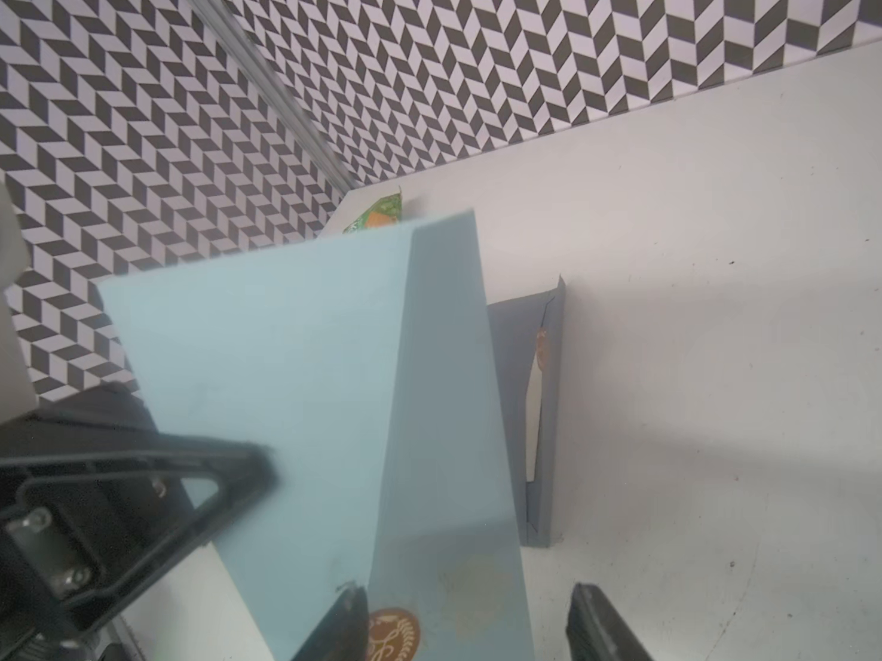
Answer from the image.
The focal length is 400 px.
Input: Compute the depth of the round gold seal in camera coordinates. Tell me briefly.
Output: It's 121 millimeters away.
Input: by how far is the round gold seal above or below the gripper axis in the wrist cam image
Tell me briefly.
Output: 35 millimeters down in the wrist view.
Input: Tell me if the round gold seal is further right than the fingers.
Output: no
